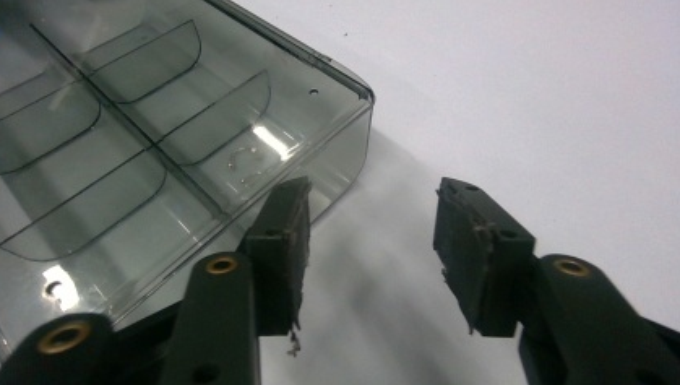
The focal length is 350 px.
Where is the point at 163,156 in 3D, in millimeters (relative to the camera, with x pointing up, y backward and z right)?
(17, -166, -84)

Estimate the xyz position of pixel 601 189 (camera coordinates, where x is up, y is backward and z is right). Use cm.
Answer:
(0.1, -15.9, 11.8)

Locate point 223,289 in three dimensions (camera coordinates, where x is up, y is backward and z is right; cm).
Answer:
(-1.7, -6.2, -2.1)

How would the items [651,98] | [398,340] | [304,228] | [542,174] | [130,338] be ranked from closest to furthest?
[130,338] < [304,228] < [398,340] < [542,174] < [651,98]

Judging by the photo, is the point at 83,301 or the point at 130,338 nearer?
the point at 130,338

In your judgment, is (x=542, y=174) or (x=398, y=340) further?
(x=542, y=174)

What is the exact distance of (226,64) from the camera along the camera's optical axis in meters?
0.200

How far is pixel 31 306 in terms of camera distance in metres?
0.131

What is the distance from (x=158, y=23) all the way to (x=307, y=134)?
138 millimetres

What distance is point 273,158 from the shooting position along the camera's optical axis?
16.6 centimetres

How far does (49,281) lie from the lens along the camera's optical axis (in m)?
0.136

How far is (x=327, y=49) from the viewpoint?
21.0cm

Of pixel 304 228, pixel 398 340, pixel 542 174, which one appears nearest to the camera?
pixel 304 228

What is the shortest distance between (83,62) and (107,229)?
12.0cm

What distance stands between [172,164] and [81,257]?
5.2 centimetres

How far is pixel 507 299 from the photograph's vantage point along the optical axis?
0.075 meters

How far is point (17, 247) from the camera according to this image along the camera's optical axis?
143mm

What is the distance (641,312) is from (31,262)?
23.6 centimetres

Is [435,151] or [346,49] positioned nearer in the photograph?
[435,151]

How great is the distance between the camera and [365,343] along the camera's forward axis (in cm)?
12.4

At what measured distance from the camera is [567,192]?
0.157 meters

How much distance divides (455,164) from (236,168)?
102mm

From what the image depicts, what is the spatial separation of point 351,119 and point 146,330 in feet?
0.278
